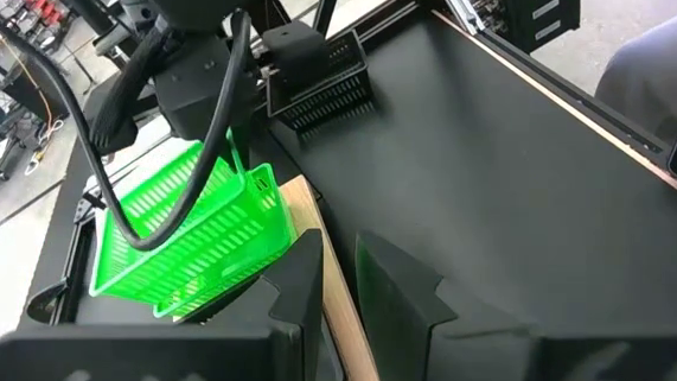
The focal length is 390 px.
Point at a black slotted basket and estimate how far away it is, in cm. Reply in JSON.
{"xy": [326, 102], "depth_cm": 53.9}
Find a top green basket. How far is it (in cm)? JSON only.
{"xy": [234, 234], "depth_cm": 30.9}
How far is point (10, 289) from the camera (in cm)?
237.2
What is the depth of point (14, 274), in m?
2.46
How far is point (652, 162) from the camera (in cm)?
31.6
